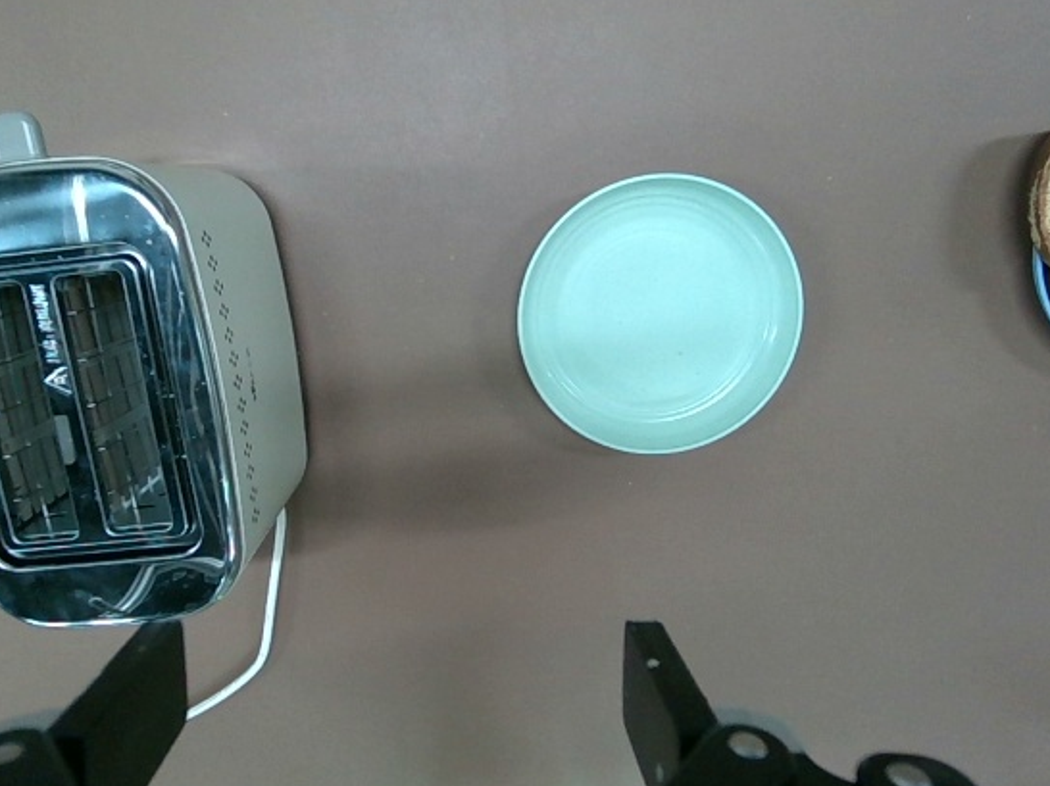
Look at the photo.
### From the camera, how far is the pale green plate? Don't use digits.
Fifty-four centimetres

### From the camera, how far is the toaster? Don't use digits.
Thirty-eight centimetres

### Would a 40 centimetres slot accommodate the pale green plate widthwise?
Yes

